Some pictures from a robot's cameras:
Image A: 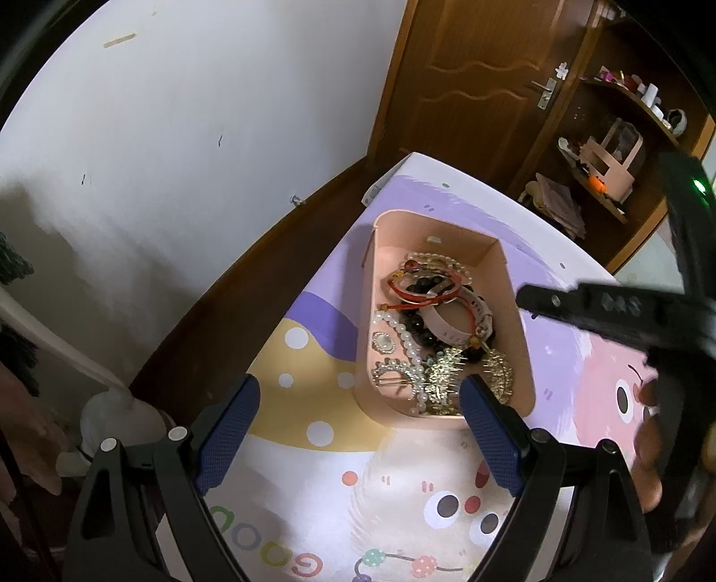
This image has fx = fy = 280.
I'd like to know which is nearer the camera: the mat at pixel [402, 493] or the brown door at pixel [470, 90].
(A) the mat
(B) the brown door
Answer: A
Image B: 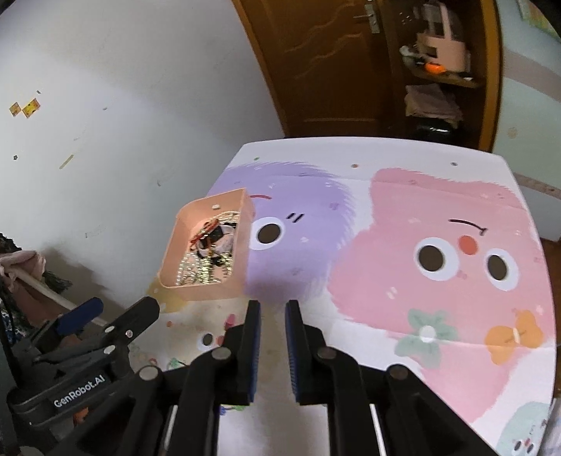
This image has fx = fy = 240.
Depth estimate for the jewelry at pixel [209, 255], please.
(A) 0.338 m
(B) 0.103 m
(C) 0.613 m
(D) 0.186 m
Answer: A
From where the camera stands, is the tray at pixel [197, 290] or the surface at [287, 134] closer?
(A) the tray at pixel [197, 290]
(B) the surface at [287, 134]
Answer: A
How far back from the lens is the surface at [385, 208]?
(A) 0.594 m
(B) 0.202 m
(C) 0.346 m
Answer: C
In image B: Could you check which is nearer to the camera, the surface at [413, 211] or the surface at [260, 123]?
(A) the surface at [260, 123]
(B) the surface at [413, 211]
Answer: B
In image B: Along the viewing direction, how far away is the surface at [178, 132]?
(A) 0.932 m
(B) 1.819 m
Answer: A
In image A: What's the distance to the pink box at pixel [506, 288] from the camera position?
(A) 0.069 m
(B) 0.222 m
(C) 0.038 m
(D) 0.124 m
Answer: B
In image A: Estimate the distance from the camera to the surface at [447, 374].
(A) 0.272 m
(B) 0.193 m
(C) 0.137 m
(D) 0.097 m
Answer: B
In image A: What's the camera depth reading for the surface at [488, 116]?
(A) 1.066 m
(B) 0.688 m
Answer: A
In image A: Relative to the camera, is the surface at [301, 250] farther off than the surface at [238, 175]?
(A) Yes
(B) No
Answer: A
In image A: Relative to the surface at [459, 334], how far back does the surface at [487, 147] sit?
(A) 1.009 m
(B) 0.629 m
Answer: A
